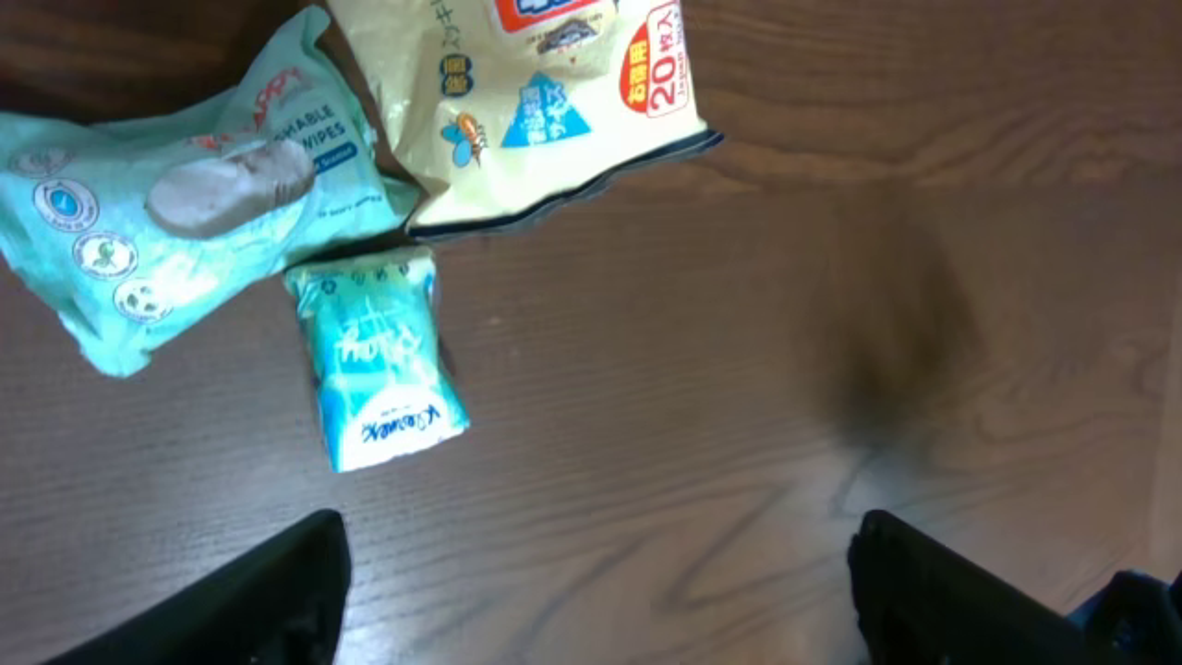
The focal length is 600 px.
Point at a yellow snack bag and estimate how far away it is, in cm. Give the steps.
Location: (530, 91)
Opposite edges: (385, 123), (682, 33)
Size in pixels = √((682 − 385)² + (123 − 33)²) = 310 px
Physical size ≈ 11.0 cm
Depth = focal length × physical size / size in pixels = 600 × 11.0 / 310 = 21.3 cm
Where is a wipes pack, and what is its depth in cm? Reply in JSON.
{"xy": [161, 209], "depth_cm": 16.7}
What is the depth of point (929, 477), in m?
0.46
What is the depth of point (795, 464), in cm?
37.7
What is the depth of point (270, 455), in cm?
22.4
